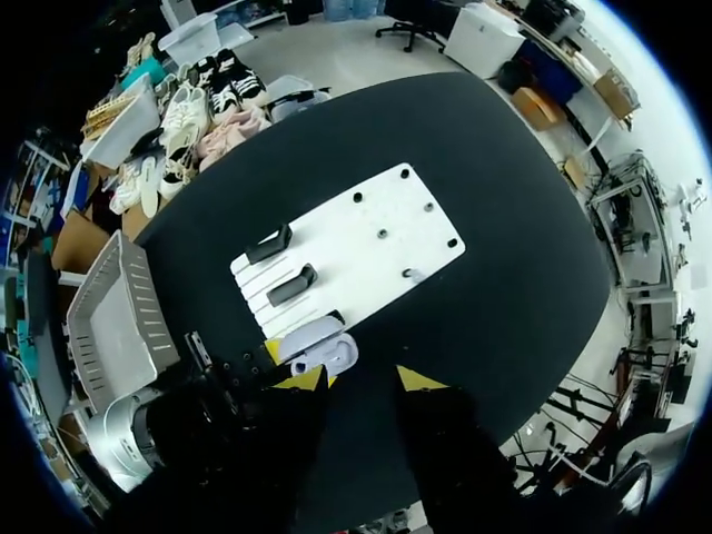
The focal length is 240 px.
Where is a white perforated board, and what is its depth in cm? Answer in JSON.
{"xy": [359, 261], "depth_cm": 30.2}
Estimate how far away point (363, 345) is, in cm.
30.1
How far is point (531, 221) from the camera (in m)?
0.34
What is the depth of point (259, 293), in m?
0.29
